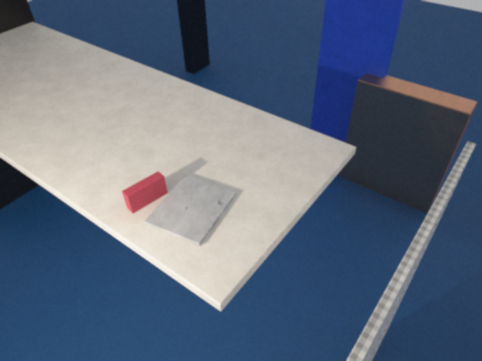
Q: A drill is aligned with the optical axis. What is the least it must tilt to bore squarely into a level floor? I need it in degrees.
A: 47°
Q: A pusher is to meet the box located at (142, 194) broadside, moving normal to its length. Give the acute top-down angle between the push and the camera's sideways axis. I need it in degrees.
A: 49°
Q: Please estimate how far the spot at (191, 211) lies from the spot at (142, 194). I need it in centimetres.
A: 13.4 centimetres
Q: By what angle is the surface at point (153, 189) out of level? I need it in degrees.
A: 90°
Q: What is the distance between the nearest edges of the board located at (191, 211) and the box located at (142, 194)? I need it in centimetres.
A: 1.0 centimetres
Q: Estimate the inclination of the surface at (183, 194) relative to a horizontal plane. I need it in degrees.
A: 0°
